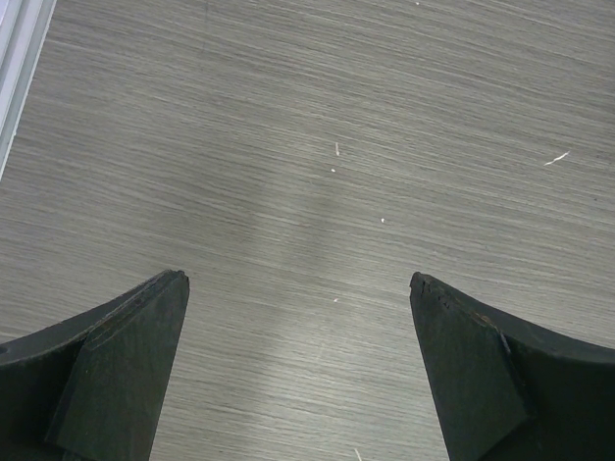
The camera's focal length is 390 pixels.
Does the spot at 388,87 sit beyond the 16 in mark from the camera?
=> No.
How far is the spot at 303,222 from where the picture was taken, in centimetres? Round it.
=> 30 cm.
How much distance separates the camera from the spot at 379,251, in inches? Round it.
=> 12 in.
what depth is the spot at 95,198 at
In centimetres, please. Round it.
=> 29 cm.
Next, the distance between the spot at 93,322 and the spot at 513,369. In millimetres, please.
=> 94 mm.
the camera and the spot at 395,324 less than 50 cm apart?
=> Yes.
